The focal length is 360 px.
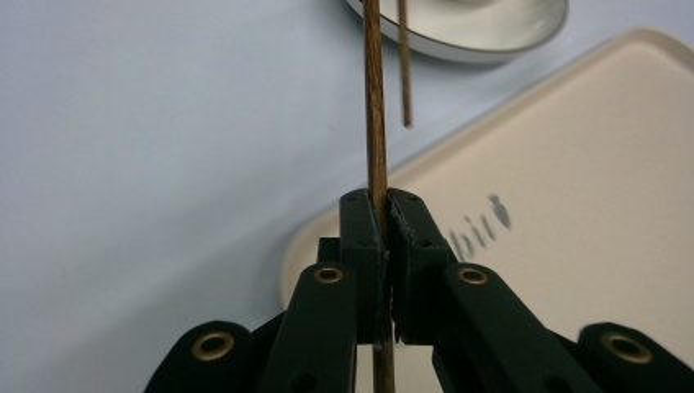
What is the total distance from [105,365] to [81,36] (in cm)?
19.1

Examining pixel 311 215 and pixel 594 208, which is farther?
pixel 594 208

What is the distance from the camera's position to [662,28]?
1.069 ft

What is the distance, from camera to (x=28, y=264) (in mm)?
152

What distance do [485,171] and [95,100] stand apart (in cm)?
22.4

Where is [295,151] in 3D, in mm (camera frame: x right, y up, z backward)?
(-29, 25, -199)

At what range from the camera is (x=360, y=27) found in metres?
0.256

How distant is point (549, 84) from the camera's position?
246 mm

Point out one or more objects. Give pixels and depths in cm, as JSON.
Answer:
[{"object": "stick", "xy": [374, 99], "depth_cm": 10.5}]

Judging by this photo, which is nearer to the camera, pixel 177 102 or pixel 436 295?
pixel 436 295

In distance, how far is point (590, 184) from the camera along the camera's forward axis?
0.220m

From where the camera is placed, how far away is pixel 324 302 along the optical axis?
6.2cm

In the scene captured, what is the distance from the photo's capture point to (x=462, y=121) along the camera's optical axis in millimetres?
230

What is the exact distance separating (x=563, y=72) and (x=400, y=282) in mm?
249

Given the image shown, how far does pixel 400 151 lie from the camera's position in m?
0.210

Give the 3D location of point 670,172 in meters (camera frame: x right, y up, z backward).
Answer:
(0.216, 0.016, -0.235)

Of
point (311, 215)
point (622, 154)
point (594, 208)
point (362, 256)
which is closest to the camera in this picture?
point (362, 256)

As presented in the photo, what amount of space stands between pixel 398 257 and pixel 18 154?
7.84 inches
